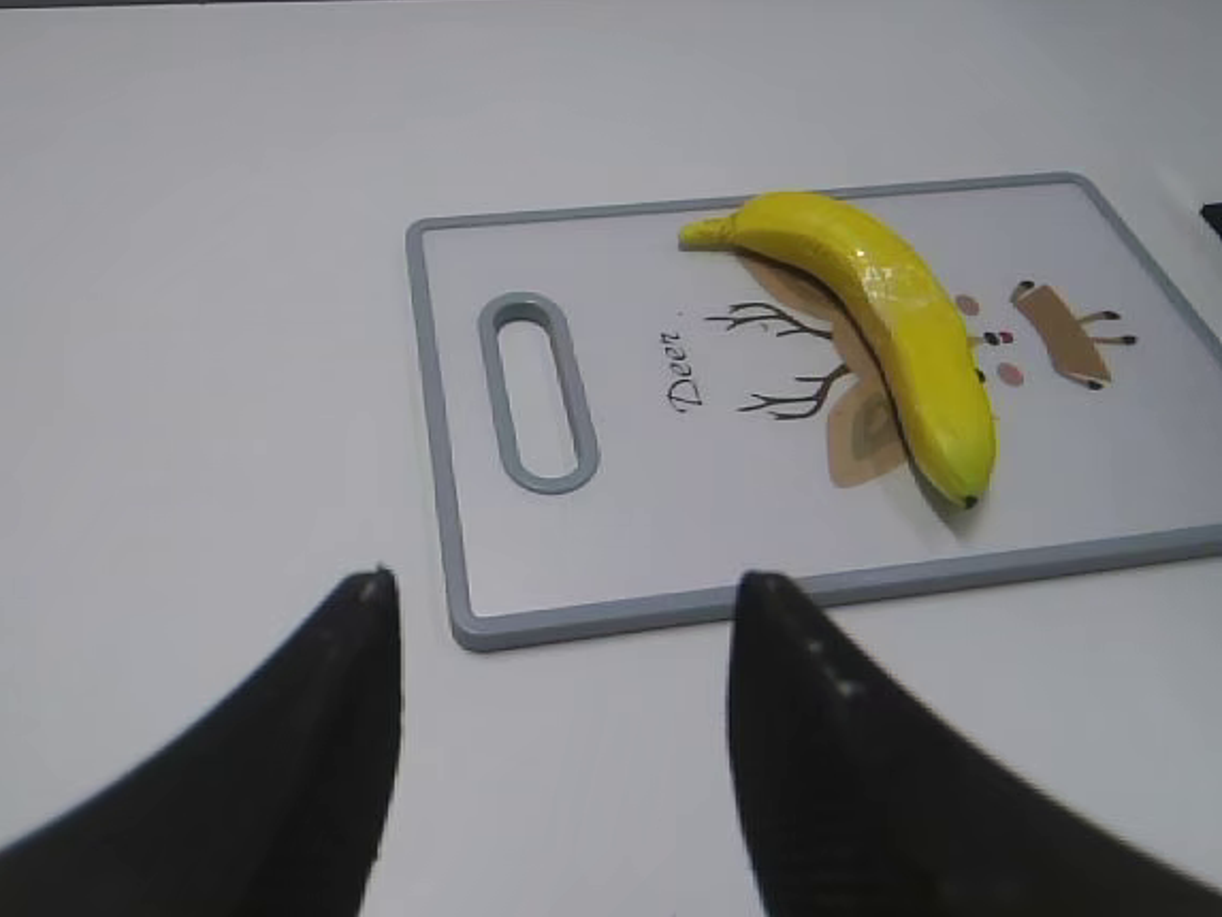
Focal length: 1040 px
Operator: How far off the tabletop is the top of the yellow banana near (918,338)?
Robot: 0.035 m
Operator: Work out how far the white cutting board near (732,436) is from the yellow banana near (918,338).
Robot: 0.087 m
